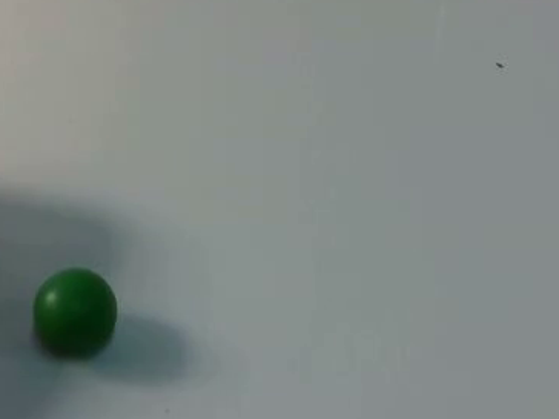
| width of the ball seen at (76, 313) in scene | 4.3 cm |
